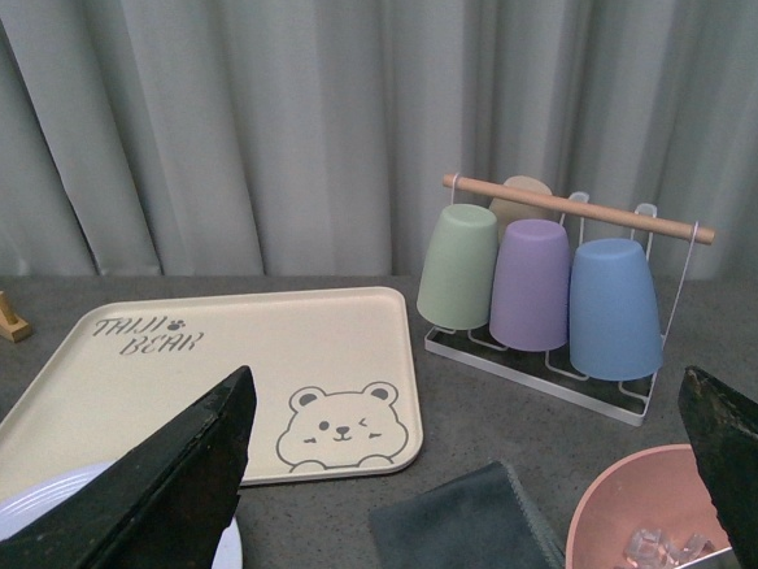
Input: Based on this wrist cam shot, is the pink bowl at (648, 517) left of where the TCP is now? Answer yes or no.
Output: no
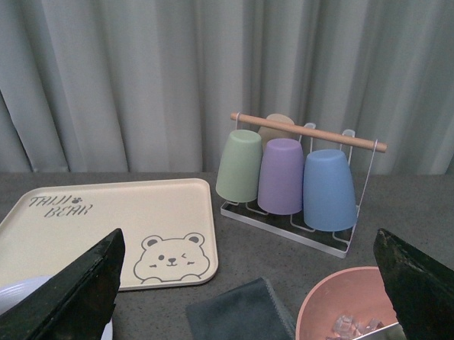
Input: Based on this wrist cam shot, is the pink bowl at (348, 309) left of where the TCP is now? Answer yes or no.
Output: no
